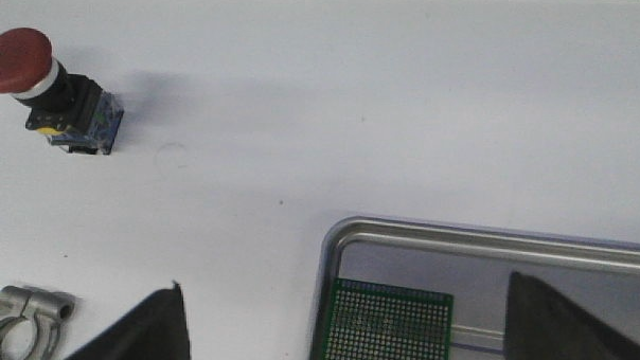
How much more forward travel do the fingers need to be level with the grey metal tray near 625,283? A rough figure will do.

11 cm

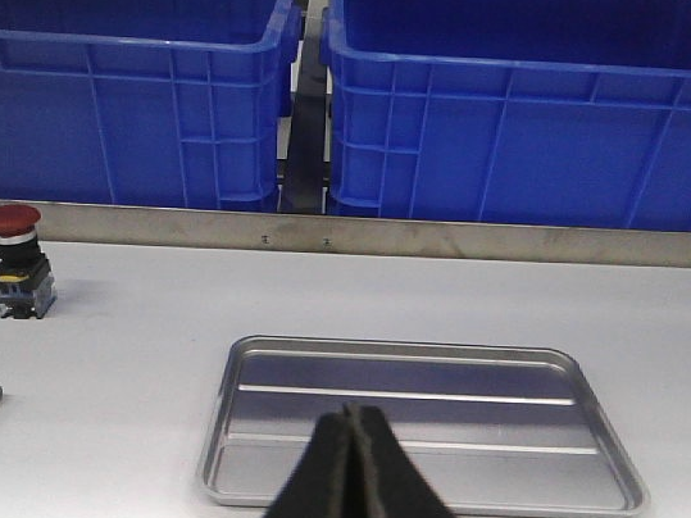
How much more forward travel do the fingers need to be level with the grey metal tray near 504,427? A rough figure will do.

22 cm

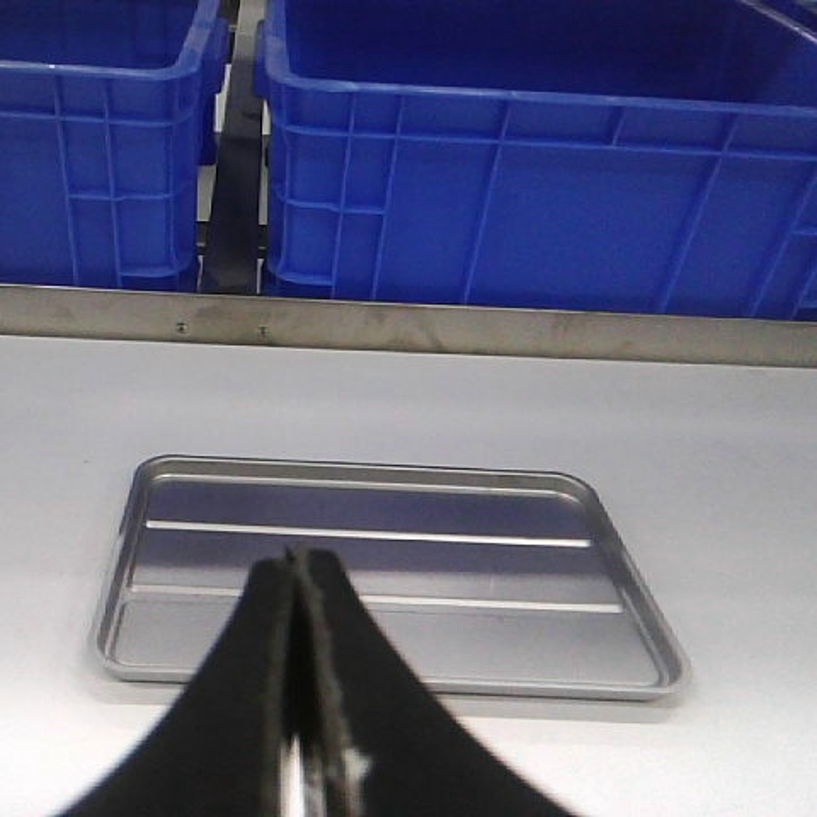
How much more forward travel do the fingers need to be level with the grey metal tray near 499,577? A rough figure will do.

22 cm

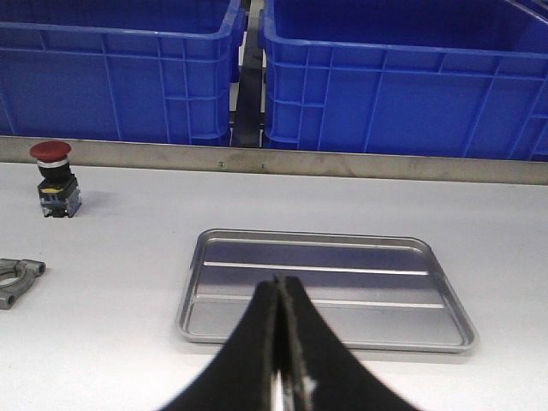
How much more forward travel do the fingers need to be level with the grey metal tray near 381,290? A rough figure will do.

22 cm

